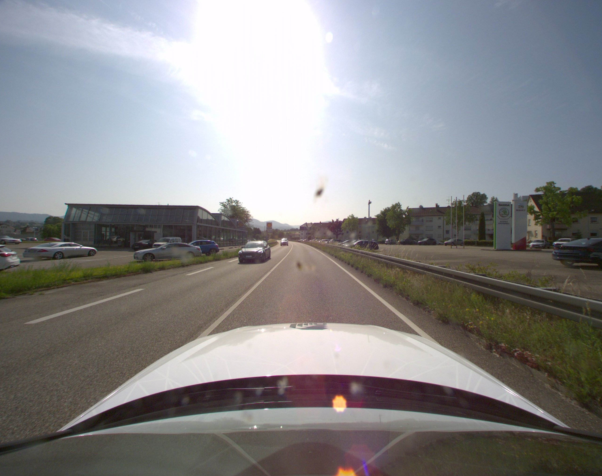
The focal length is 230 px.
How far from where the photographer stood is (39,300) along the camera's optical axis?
6697 millimetres

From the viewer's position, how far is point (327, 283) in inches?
306

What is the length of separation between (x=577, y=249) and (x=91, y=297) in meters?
20.3

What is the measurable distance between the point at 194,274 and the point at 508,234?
3502 cm

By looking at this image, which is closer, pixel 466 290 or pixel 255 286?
pixel 466 290

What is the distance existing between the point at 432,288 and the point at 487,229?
226ft

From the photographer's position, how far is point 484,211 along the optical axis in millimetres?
57831

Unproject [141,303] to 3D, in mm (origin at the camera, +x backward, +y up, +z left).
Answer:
(-6005, -1682, 4139)

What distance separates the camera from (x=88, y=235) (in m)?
36.5

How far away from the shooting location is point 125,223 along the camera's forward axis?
36.0 m

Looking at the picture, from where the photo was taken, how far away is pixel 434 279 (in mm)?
5901

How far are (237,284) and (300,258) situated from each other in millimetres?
10740

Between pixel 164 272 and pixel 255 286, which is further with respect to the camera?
pixel 164 272

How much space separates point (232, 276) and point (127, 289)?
362 centimetres

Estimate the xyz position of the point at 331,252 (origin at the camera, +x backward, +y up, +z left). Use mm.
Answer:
(-21080, -1348, -2889)

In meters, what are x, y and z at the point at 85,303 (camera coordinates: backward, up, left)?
(-6.19, -1.72, 5.76)

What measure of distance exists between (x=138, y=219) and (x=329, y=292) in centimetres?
3977

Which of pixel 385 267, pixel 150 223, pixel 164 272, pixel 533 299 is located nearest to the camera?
pixel 533 299

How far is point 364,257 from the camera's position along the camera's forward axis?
42.1 feet

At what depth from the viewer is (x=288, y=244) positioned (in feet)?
176

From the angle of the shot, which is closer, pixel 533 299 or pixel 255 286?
pixel 533 299

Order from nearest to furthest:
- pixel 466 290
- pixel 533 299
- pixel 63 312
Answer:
pixel 533 299 < pixel 466 290 < pixel 63 312

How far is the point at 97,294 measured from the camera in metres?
7.21
